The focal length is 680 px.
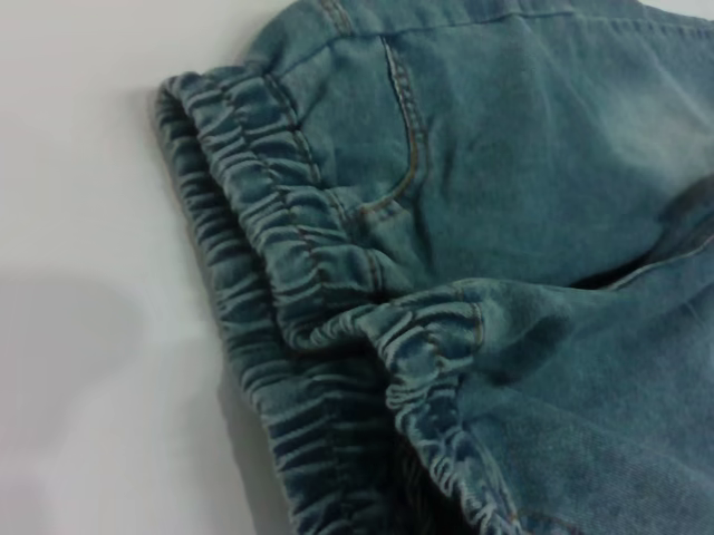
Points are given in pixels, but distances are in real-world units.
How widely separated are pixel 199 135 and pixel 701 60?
0.433 meters

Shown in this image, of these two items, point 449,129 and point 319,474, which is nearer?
point 319,474

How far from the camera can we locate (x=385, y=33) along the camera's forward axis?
31.7 centimetres

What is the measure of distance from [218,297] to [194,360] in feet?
0.071

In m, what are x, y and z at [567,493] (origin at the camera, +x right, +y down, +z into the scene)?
(0.082, 0.083, 0.257)

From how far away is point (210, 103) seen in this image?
0.787 feet

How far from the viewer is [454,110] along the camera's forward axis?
325mm

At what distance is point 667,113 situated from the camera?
44.4cm

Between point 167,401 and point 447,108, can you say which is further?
point 447,108

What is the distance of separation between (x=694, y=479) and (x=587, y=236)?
11.5 cm

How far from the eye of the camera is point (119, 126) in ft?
0.792

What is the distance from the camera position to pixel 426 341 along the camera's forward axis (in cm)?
21.7

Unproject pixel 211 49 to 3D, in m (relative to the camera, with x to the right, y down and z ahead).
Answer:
(-0.056, -0.090, 0.277)

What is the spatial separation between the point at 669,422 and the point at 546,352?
0.077 m

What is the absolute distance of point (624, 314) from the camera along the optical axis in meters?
0.308

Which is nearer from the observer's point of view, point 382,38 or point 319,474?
point 319,474

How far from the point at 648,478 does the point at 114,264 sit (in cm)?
22.5

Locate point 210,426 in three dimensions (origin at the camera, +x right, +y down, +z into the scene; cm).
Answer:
(-4.3, 4.8, 21.1)

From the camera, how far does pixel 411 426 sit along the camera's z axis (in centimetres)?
21.0

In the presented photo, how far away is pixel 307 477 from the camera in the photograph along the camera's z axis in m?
0.207

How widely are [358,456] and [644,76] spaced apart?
35.8cm
